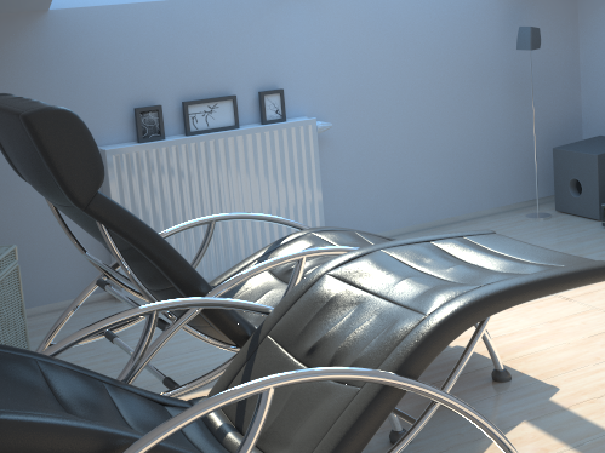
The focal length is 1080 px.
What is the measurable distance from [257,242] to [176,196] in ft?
1.80

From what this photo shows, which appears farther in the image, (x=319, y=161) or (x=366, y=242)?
(x=319, y=161)

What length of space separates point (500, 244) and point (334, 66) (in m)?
2.85

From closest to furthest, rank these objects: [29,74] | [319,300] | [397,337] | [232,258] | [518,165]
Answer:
[397,337] < [319,300] < [29,74] < [232,258] < [518,165]

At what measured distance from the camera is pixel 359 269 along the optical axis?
326 centimetres

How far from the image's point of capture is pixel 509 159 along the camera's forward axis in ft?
22.2

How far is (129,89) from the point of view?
5.53 metres

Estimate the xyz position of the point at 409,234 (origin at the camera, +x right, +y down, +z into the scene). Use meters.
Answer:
(0.64, 0.05, 6.46)

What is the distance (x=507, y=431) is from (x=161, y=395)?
123 centimetres

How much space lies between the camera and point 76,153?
10.6 feet

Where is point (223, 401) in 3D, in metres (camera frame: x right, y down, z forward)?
(-0.18, 0.39, 2.45)

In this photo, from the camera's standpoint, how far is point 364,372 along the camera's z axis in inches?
103

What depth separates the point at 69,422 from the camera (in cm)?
237

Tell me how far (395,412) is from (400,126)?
3.62 m

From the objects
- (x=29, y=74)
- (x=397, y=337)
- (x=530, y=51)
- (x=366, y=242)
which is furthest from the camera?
(x=530, y=51)

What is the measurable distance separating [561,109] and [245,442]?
4.92 meters

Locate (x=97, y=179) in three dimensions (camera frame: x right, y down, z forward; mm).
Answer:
(-616, -142, 3278)

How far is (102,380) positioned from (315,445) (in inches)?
25.7

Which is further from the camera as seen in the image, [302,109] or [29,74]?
[302,109]

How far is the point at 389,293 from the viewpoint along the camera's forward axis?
10.1ft

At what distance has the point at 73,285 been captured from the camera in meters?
5.58

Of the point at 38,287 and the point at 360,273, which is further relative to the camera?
the point at 38,287

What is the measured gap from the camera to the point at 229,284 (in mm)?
3501
